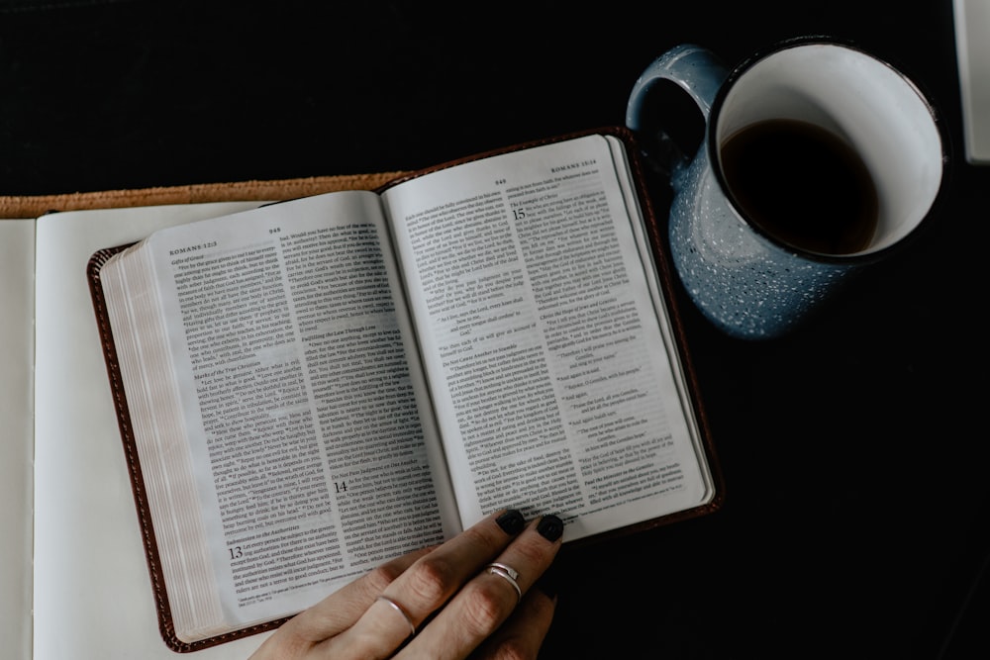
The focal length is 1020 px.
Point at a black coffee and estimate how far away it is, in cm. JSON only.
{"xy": [801, 185], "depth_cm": 39.0}
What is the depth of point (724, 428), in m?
0.43
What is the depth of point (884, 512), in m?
0.43
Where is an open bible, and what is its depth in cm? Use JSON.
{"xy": [395, 375], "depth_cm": 41.0}
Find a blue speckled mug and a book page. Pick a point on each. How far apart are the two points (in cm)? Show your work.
Blue speckled mug: pixel (789, 176), depth: about 38.9 cm
Book page: pixel (285, 409), depth: about 40.6 cm
Difference in the image plane: about 21.6 cm
Depth difference = 40.6 - 38.9 = 1.7 cm
Straight-line distance = sqrt(difference in the image plane^2 + depth difference^2) = sqrt(21.6^2 + 1.7^2) = 21.7 cm
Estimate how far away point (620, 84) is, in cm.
45.5
